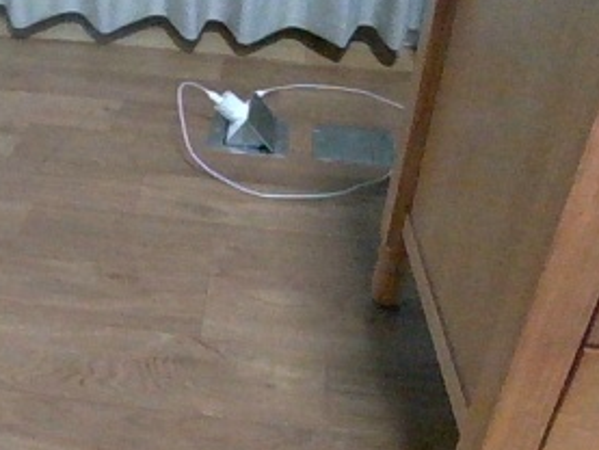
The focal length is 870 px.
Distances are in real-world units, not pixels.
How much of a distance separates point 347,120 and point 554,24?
2.965 feet

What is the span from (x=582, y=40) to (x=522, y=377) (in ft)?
0.674

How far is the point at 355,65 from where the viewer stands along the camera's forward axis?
162.6cm

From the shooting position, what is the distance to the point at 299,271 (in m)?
1.051

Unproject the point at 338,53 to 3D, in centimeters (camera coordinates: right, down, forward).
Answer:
(6.8, -31.9, 164.0)

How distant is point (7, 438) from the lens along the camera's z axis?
76.9 cm

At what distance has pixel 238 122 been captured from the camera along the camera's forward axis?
4.315 ft

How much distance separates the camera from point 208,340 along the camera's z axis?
36.49 inches

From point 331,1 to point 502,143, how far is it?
1025 mm

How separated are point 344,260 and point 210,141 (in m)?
0.330

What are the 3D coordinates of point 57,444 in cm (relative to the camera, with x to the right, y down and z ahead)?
(-22.4, 20.4, 77.3)

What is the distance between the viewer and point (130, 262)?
1.021 metres

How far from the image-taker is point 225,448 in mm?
799

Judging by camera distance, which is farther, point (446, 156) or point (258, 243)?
point (258, 243)

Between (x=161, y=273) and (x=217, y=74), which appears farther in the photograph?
(x=217, y=74)

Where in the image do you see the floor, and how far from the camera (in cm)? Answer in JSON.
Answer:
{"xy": [16, 338], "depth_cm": 88.3}

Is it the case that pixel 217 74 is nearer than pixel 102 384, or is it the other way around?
pixel 102 384

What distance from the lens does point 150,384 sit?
33.76 inches
